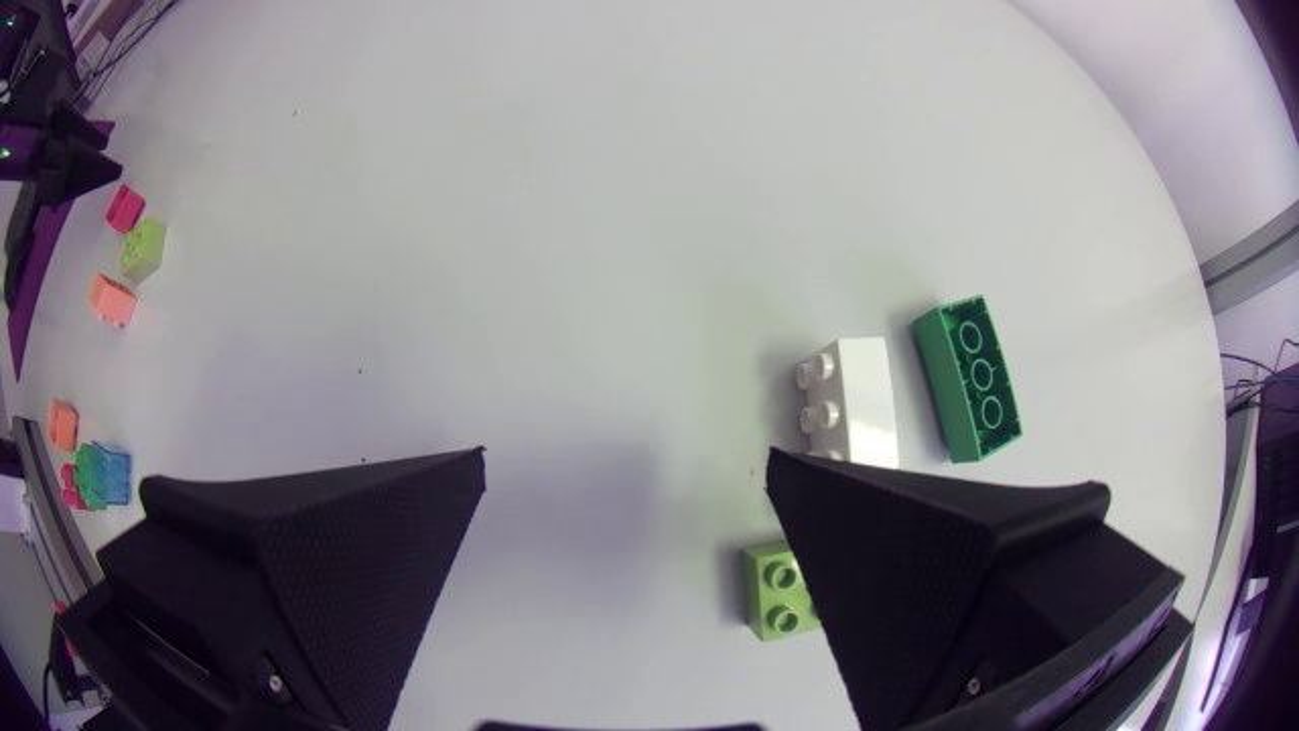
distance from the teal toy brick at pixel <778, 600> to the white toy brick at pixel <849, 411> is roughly 6 cm
